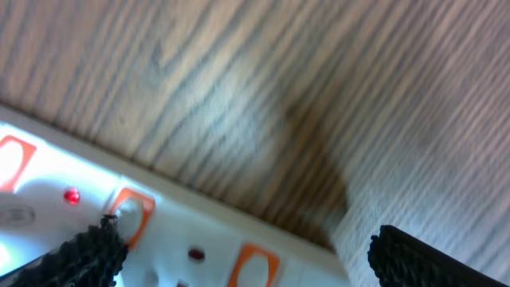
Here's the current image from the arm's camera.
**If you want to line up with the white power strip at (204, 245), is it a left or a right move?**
Left.

